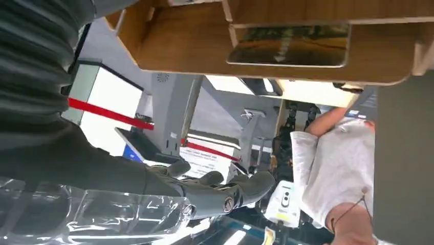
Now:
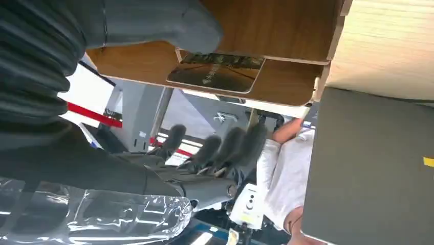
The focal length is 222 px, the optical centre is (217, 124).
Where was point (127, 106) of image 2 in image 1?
[157, 109]
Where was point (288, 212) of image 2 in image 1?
[331, 209]
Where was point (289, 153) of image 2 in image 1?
[328, 146]
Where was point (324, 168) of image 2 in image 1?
[390, 159]
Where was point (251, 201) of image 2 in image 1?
[286, 198]
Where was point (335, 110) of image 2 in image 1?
[396, 92]
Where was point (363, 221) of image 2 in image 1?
out of view
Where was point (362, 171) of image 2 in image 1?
out of view
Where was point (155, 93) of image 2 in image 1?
[183, 93]
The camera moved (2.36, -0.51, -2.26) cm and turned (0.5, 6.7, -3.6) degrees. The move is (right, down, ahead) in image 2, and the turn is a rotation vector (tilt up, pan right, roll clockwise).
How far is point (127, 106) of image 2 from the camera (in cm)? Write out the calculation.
In image 1: (157, 109)
Lens distortion: small
With the camera's turn undone = (157, 109) rotated by (-0.5, -6.7, 3.6) degrees = (129, 106)
Shift in x = 129 − 127 = 2 px, too small to triangulate
Depth ≈ 138.0 cm
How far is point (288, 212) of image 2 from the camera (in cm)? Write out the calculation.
In image 1: (331, 209)
Lens distortion: small
With the camera's turn undone = (331, 209) rotated by (-0.5, -6.7, 3.6) degrees = (295, 213)
Shift in x = 295 − 288 = 7 px, too small to triangulate
Depth ≈ 91.8 cm
